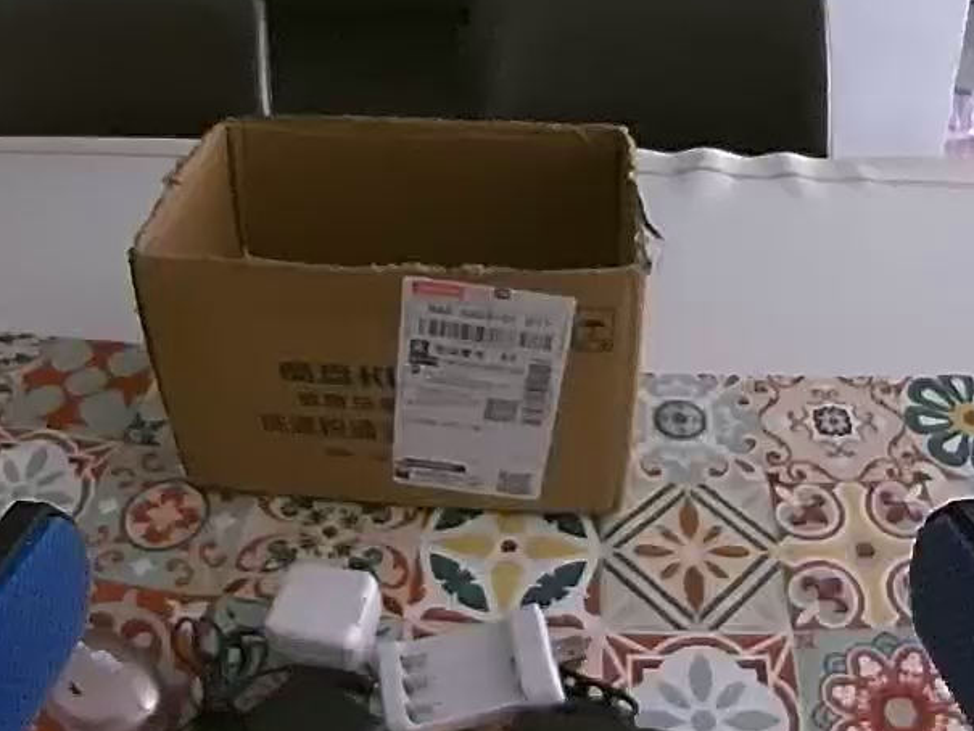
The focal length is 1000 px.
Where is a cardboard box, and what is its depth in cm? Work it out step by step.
Position in the image: (382, 311)
Endpoints: (137, 297), (642, 322)
Apparent span = sqrt((642 - 137)^2 + (322 - 297)^2) = 506 px
True span: about 23.4 cm
Distance = focal length * true span / apparent span = 1000 * 23.4 / 506 = 46.2 cm
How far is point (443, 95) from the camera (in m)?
2.712
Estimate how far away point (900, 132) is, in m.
1.734
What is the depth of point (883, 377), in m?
0.587
